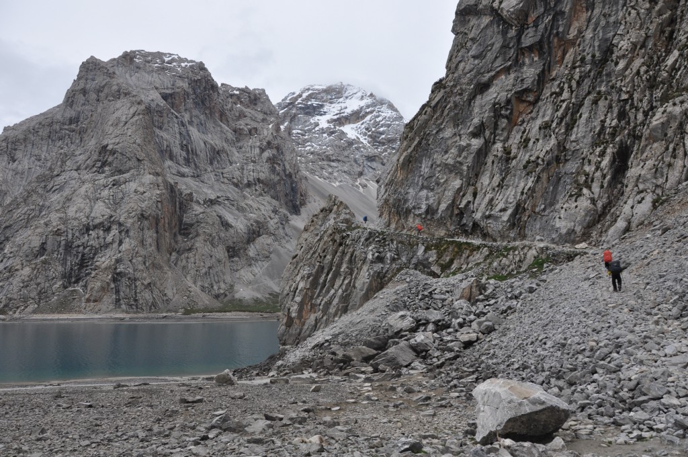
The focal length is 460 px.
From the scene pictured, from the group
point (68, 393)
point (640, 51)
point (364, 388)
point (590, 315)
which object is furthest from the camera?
point (640, 51)

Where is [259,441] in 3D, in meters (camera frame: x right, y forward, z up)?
(-2.71, 14.66, -6.81)

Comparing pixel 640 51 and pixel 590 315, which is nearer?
pixel 590 315

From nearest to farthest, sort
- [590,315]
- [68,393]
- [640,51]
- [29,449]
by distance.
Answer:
[29,449], [590,315], [68,393], [640,51]

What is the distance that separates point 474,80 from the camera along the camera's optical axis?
58344 millimetres

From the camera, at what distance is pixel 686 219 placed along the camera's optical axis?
82.2 ft

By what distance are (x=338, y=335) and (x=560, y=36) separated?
41.6 m

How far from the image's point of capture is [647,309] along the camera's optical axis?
18.1 m

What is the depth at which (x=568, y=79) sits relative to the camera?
4809 centimetres

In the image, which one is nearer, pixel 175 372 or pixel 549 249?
pixel 549 249

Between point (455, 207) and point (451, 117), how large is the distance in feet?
42.7

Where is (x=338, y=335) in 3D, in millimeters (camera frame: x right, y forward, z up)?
(-380, 34625, -8079)

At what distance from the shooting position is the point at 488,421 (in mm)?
13039

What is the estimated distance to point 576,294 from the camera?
78.2 ft

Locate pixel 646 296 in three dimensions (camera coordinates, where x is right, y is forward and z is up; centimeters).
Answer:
(1271, 1933, -284)

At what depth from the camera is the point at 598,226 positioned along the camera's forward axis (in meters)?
37.5

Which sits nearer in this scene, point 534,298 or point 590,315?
point 590,315

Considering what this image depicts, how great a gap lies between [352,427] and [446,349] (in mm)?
11526

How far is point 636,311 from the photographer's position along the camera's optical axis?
1841 cm

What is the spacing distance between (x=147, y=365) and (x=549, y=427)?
6012 cm

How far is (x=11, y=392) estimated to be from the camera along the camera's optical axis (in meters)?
33.6

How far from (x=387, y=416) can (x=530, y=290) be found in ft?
48.8

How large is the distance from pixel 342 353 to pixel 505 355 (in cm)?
1274
